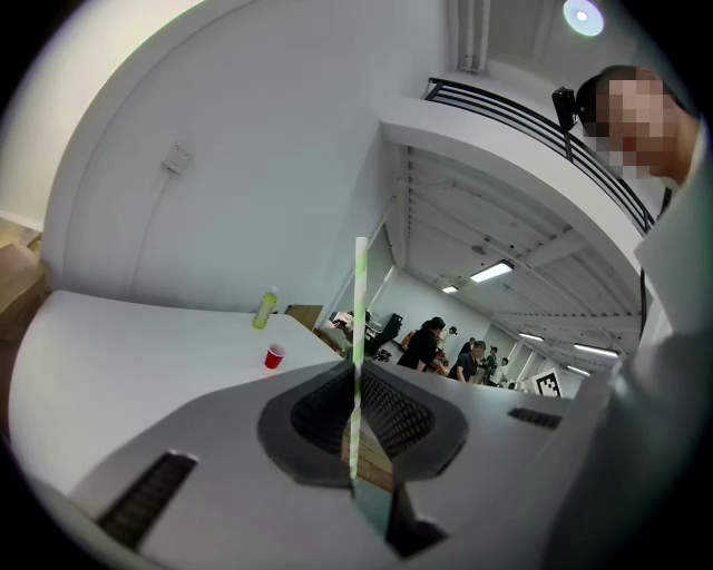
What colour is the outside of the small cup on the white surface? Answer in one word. Red
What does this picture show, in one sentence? A gripper holds a striped straw above a white surface with a small cup and a bottle on it, while several people are in the large room behind.
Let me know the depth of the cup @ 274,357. 0.52 m
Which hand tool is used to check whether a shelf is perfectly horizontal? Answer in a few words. A spirit level
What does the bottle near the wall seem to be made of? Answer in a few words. Clear plastic
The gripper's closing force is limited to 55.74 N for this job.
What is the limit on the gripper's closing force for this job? The gripper's closing force is limited to 55.74 N.
